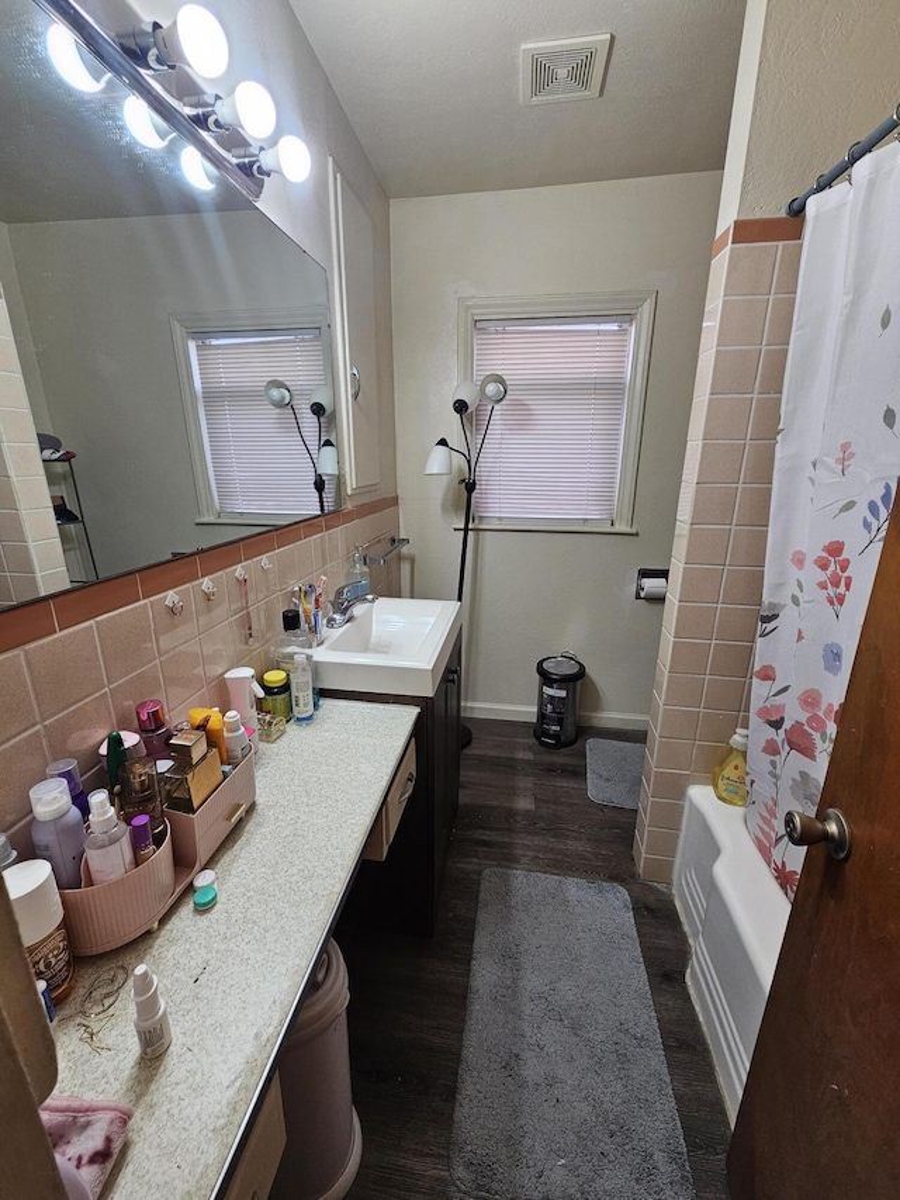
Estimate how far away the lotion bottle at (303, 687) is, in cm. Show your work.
Edge pixels: (299, 651), (304, 723)
Real span: about 17.1 cm
Span in the image = sqrt((304 - 299)^2 + (723 - 651)^2) = 72 px
Focal length: about 470 px
Distance from the camera = focal length * real span / span in the image = 470 * 17.1 / 72 = 111.6 cm
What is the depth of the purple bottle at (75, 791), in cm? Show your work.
Edge pixels: (47, 766), (88, 814)
Real span: about 8.5 cm
Span in the image = sqrt((88 - 47)^2 + (814 - 766)^2) = 63 px
Distance from the camera = focal length * real span / span in the image = 470 * 8.5 / 63 = 63.4 cm
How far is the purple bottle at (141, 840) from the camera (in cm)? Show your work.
Edge pixels: (138, 815), (146, 861)
Real span: about 6.3 cm
Span in the image = sqrt((146 - 138)^2 + (861 - 815)^2) = 47 px
Distance from the camera = focal length * real span / span in the image = 470 * 6.3 / 47 = 63.0 cm
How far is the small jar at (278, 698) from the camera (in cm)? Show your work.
Edge pixels: (276, 668), (276, 717)
Real span: about 11.4 cm
Span in the image = 717 - 668 = 49 px
Distance from the camera = focal length * real span / span in the image = 470 * 11.4 / 49 = 109.3 cm
